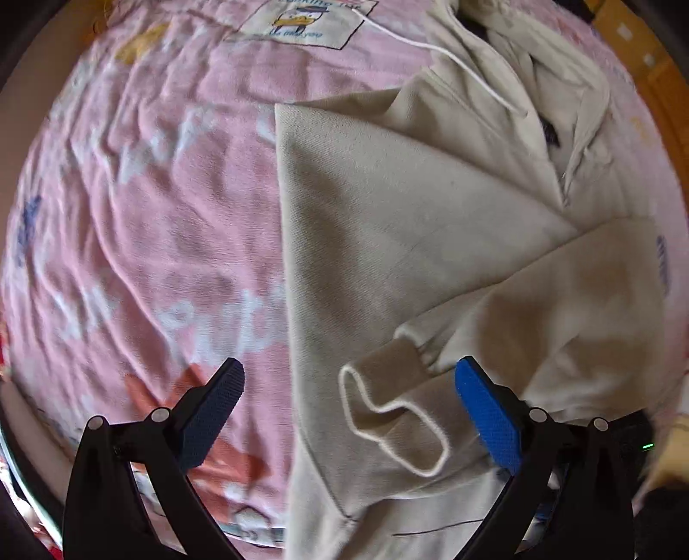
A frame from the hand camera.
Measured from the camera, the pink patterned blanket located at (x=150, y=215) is 19 centimeters away.
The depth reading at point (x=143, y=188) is 19 centimeters.
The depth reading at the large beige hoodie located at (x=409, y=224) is 17 centimeters.
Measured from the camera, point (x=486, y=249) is 17 centimeters away.
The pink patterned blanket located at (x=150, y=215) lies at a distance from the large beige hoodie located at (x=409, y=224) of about 23 centimeters.
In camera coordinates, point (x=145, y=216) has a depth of 19 centimeters.
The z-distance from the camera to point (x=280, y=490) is 19 centimeters.
